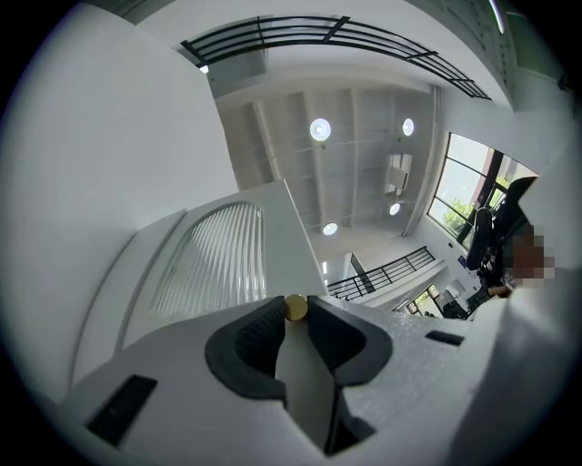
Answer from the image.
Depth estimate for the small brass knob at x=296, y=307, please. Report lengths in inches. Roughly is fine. 4 in, roughly.
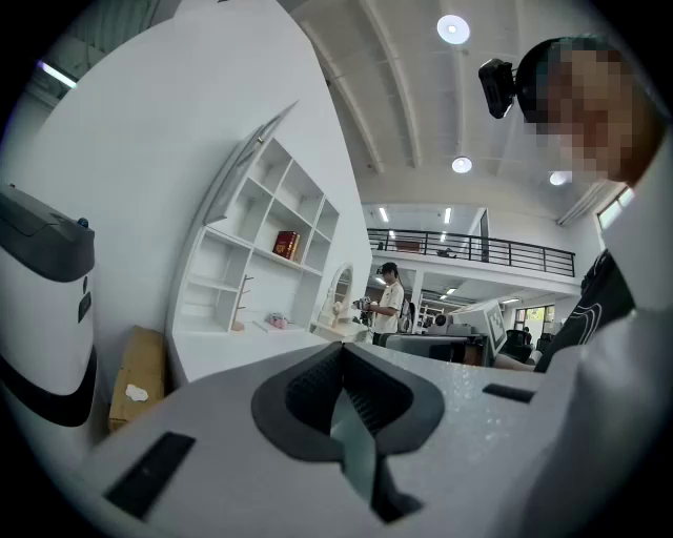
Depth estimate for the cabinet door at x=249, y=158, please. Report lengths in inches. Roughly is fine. 19 in, roughly.
